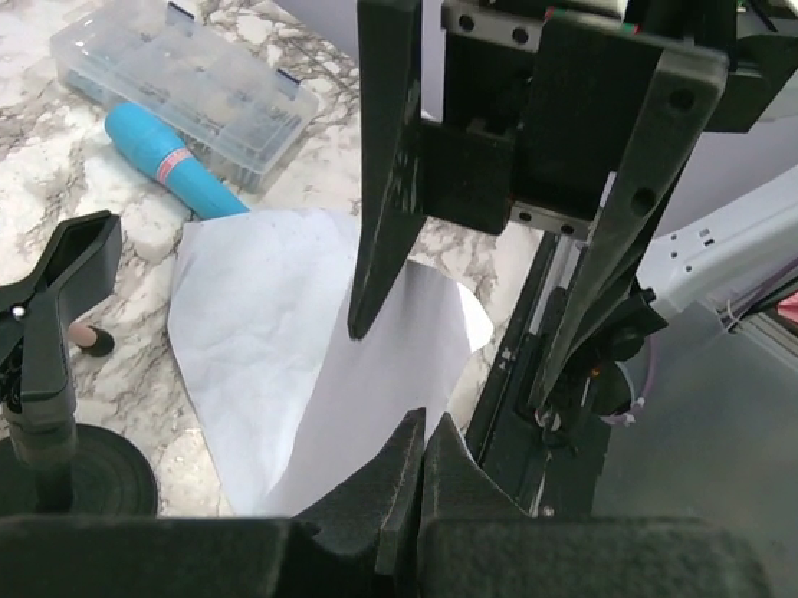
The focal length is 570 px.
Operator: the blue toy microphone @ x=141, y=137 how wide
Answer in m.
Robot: 0.036 m
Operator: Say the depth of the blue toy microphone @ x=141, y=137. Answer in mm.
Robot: 476 mm
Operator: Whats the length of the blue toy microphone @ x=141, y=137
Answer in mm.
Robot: 130 mm
